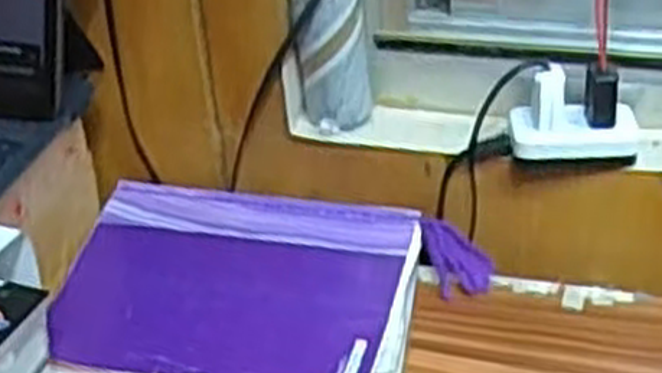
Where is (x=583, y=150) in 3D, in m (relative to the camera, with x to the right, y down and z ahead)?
(0.144, -0.021, 0.639)

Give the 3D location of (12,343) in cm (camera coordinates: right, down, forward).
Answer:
(-15.5, 7.6, 54.9)

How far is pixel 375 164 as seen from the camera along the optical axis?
69.3 cm

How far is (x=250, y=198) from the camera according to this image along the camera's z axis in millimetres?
726

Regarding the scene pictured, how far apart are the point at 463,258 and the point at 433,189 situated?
0.046 metres

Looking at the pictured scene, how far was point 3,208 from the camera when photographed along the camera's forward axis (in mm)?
619

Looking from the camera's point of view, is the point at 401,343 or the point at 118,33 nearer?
the point at 401,343

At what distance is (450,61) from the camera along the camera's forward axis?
28.14 inches

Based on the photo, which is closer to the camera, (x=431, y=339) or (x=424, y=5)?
(x=431, y=339)

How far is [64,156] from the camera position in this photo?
0.675m

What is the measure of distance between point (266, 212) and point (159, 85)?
105mm

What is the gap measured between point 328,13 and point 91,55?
0.506ft

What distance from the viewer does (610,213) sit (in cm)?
66.0

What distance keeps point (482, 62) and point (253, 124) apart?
0.151 meters

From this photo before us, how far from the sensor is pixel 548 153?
639 mm

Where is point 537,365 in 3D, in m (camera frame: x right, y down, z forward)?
(0.114, 0.099, 0.621)

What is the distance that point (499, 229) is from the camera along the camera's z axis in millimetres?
679

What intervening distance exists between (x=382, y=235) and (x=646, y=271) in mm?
160

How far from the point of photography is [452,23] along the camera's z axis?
0.705 meters

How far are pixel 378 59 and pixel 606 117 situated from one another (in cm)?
16.0

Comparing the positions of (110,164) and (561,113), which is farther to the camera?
(110,164)
